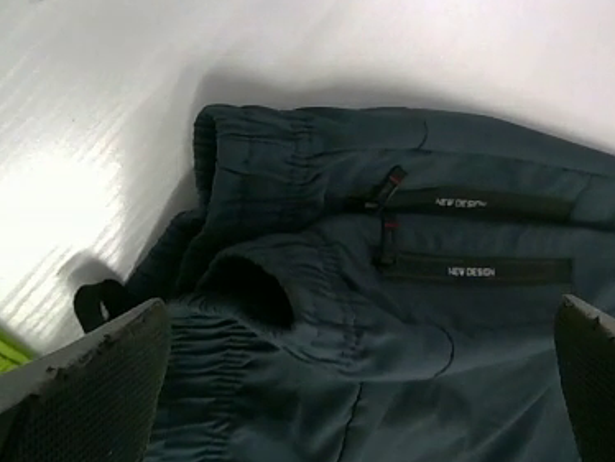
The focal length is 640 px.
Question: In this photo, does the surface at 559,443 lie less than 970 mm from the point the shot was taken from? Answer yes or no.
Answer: yes

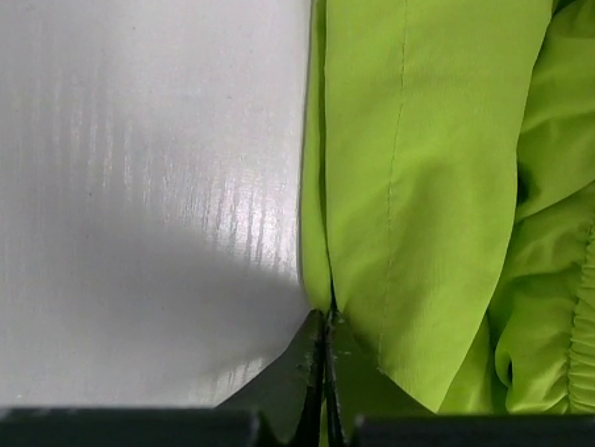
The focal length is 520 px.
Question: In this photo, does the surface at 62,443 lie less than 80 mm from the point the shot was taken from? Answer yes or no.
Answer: yes

